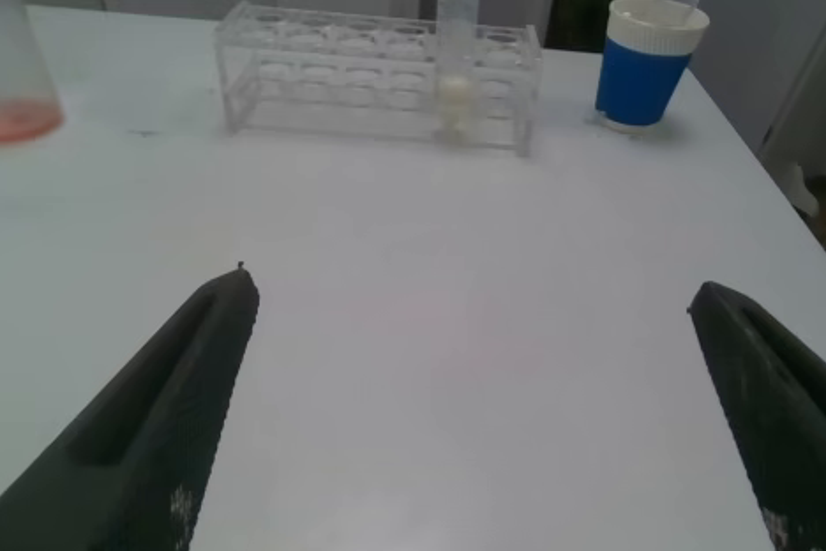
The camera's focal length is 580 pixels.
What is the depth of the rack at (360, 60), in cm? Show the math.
True size: about 24.2 cm
Opposite edges: (217, 63), (537, 91)
Size in the image = sqrt((537 - 217)^2 + (91 - 63)^2) = 321 px
Depth = focal length * true size / size in the image = 580 * 24.2 / 321 = 43.7 cm
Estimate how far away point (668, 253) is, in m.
0.371
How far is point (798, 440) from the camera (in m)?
0.082
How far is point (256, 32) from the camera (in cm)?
43.6
